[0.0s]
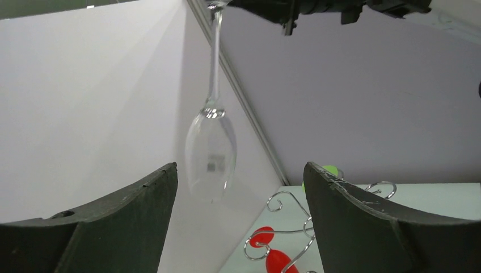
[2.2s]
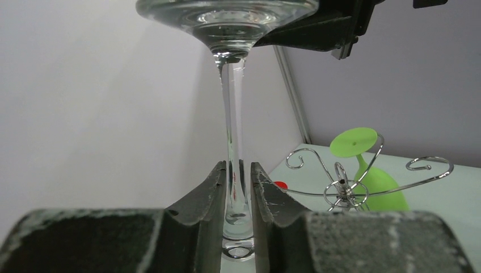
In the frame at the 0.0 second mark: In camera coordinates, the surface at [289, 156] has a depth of 110.9 cm.
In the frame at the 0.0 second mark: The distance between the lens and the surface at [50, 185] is 56.9 cm.
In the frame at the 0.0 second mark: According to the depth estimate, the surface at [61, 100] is 61.1 cm from the camera.
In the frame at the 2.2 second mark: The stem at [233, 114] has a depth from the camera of 11.2 cm.
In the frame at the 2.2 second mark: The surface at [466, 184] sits 63.1 cm from the camera.
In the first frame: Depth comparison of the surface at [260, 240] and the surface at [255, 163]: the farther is the surface at [255, 163].
